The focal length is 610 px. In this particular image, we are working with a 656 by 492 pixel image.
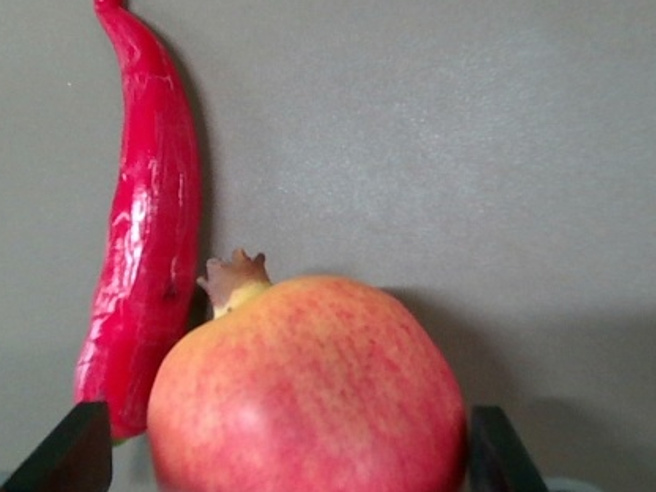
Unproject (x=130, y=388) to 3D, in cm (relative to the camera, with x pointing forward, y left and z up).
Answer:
(19.4, 6.1, -4.4)

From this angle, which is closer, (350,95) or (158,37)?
(350,95)

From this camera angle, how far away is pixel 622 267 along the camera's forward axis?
0.167 metres

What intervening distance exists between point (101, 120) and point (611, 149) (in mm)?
181

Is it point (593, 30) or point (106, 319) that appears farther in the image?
point (106, 319)

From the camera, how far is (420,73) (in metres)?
0.187

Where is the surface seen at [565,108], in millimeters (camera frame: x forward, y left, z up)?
(172, -68, 40)

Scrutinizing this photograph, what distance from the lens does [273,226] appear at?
20.6 centimetres

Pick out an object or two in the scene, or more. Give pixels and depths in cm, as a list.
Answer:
- chili pepper (144, 226): 19.5 cm
- pomegranate (301, 424): 12.5 cm

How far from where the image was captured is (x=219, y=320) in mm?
147

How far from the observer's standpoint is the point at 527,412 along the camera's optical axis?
6.97 inches

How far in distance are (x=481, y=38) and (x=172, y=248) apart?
117 millimetres

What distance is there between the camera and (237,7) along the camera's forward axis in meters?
0.212

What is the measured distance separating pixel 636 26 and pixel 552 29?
22mm

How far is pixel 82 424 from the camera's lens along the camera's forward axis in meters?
0.140

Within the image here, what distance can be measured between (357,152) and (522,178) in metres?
0.052

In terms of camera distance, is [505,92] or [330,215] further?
[330,215]

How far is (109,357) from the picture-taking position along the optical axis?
194 mm
